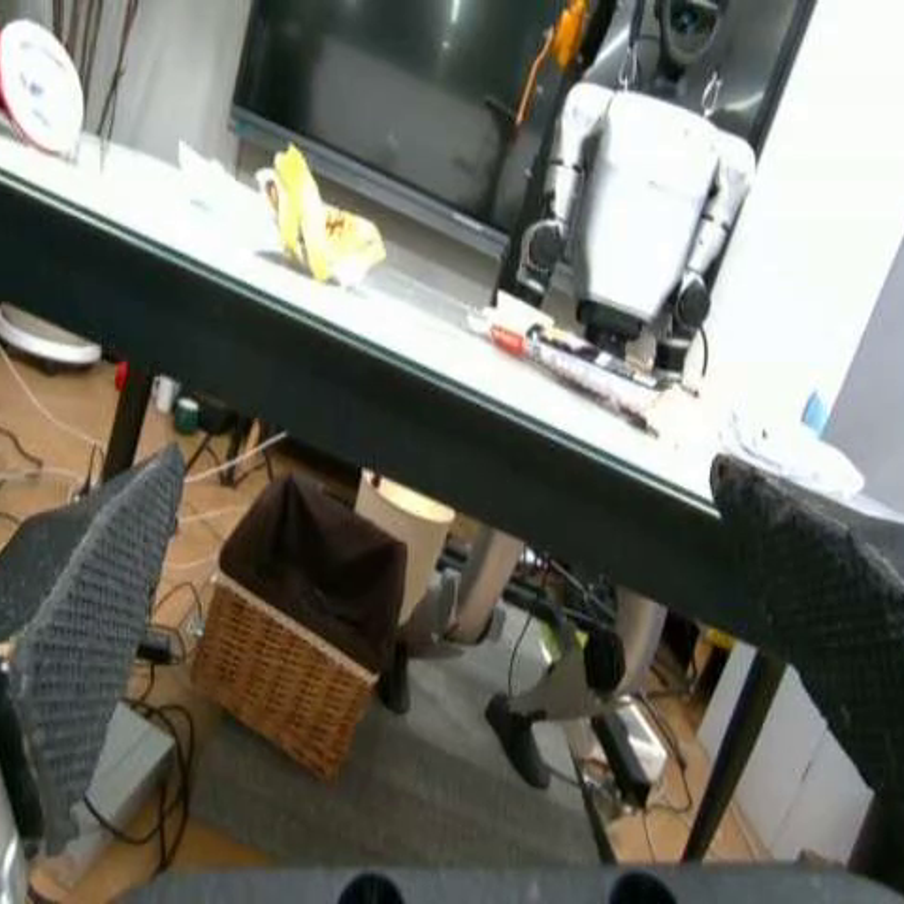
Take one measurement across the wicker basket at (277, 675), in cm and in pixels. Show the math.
Physical span ≈ 18.4 cm
Edges: (245, 724), (307, 630)
Span in pixels = sqrt((307 - 245)^2 + (724 - 630)^2) = 113 px
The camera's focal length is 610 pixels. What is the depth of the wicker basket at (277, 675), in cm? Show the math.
Depth = focal length * physical span / span in pixels = 610 * 18.4 / 113 = 99.3 cm
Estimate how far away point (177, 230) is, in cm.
32.4
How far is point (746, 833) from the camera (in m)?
1.66
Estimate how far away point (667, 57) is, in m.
1.06
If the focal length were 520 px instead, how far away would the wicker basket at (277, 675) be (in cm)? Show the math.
Depth = focal length * physical span / span in pixels = 520 * 18.4 / 113 = 84.7 cm
